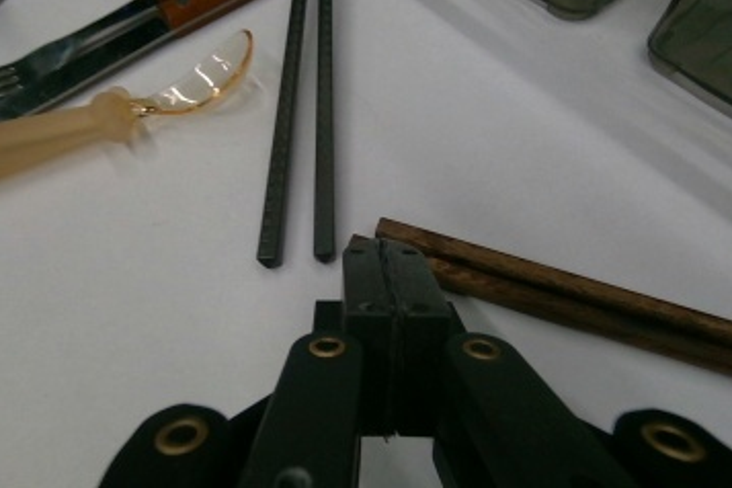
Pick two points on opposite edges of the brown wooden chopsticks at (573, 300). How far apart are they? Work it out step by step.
Actual span ≈ 1.3 cm
Edge pixels: (567, 325), (581, 276)
Apparent span = √((581 - 567)² + (325 - 276)²) = 51 px
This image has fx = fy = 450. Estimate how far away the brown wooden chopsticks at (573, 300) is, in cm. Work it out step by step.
Distance = focal length · actual span / apparent span = 450 · 1.3 / 51 = 11.5 cm
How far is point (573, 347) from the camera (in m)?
0.107
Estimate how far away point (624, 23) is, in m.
0.152
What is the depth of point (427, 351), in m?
0.073
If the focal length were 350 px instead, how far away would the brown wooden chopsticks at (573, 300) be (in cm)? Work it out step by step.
Distance = focal length · actual span / apparent span = 350 · 1.3 / 51 = 8.9 cm
